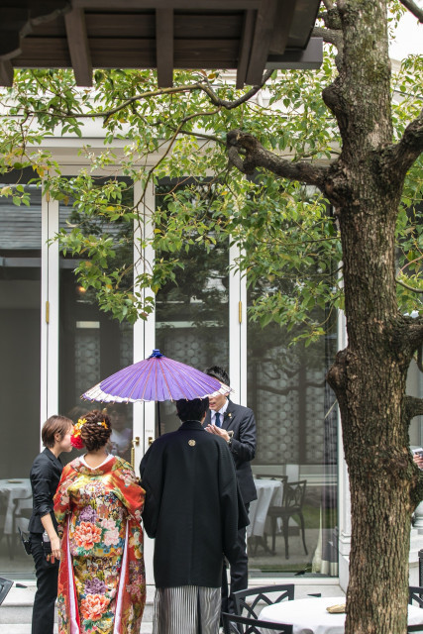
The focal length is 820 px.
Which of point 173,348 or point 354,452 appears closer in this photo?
point 354,452

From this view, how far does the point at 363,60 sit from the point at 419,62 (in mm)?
2673

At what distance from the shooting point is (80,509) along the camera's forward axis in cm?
520

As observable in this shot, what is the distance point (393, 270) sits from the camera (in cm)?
352

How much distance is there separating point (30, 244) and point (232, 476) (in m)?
3.92

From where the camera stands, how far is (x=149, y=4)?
2.72m

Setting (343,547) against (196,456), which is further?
(343,547)

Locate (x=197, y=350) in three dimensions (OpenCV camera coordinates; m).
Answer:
(-0.14, 0.33, 8.16)

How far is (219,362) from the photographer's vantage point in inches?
321

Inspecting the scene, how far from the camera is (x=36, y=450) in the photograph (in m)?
8.00

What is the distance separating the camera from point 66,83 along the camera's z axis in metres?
5.77

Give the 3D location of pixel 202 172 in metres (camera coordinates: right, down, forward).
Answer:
(-0.07, -1.14, 6.45)

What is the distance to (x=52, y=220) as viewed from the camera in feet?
26.6

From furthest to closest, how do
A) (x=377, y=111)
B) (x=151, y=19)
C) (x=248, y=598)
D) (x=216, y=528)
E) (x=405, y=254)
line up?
(x=248, y=598), (x=405, y=254), (x=216, y=528), (x=377, y=111), (x=151, y=19)

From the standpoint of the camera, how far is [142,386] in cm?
533

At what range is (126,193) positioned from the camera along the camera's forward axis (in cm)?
798

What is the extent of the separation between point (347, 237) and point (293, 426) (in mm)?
4833

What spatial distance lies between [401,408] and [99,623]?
2.82 m

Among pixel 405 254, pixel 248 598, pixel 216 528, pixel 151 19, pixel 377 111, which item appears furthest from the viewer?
pixel 248 598

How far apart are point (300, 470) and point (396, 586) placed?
484cm

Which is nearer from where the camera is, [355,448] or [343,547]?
[355,448]

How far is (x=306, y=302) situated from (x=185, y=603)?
2068mm

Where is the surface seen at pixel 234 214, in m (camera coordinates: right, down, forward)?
(0.16, -0.71, 5.68)
